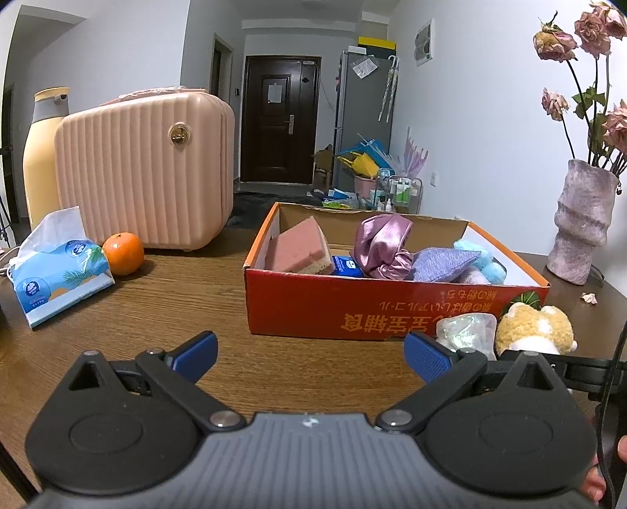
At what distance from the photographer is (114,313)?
271 millimetres

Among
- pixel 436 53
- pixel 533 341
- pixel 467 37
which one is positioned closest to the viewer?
pixel 533 341

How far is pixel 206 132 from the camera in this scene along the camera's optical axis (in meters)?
0.338

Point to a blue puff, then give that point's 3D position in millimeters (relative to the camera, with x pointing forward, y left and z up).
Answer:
[486, 262], at (312, -211, -1)

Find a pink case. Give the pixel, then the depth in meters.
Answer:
[145,172], 0.348 meters

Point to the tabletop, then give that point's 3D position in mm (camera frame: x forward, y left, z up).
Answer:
(157, 298), at (309, 182, -43)

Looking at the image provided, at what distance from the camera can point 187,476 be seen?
0.038 metres

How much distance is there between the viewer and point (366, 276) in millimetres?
330

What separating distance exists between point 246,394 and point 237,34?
462.4 centimetres

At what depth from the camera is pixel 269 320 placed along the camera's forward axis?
26.2 cm

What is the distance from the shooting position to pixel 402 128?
231.2 centimetres

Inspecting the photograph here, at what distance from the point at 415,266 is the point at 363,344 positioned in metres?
0.107

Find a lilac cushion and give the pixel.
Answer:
(443,264)

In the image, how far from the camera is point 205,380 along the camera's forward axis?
213 mm

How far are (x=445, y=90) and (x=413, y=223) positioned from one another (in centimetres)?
154.2

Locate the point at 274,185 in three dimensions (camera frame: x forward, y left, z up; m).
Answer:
(4.561, 0.606, 1.217)

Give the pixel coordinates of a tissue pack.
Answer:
(59, 278)

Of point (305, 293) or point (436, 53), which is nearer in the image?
point (305, 293)

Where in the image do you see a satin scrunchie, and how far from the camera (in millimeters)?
[381,244], 299 millimeters

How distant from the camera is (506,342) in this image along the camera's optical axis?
8.82 inches

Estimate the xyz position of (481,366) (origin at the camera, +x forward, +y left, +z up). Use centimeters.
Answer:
(8.2, -5.6, -3.5)

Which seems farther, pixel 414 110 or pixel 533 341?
pixel 414 110

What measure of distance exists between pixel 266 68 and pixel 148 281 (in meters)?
4.636
